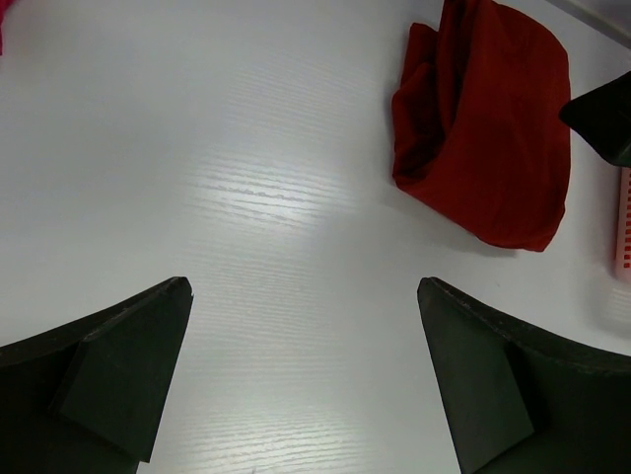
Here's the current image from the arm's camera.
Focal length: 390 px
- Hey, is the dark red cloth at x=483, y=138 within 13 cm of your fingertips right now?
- no
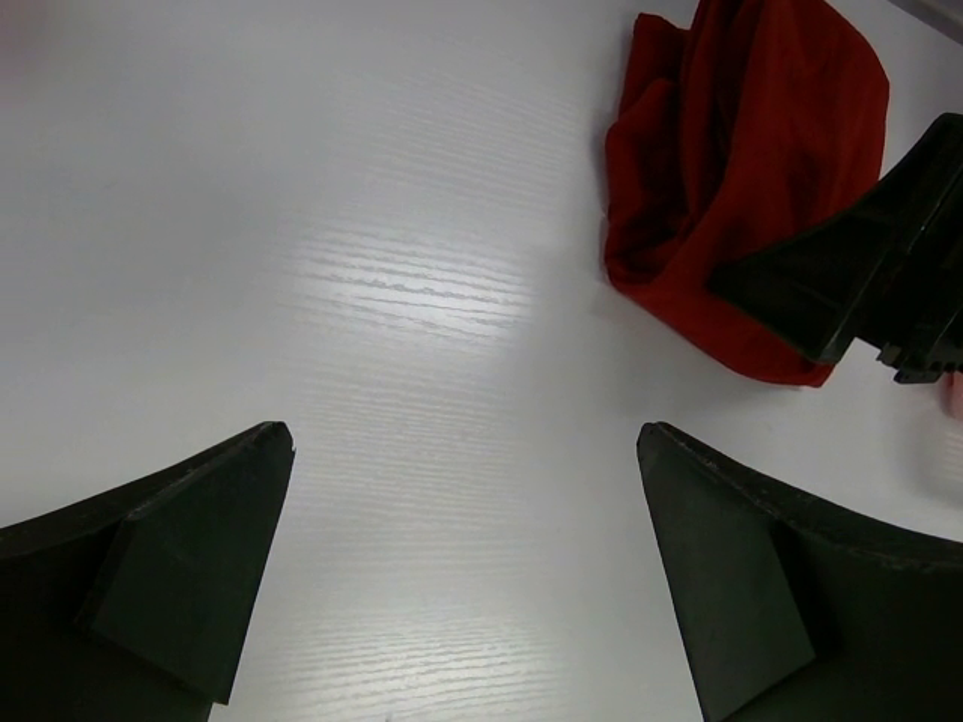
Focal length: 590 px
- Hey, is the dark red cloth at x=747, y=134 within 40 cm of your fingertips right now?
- yes
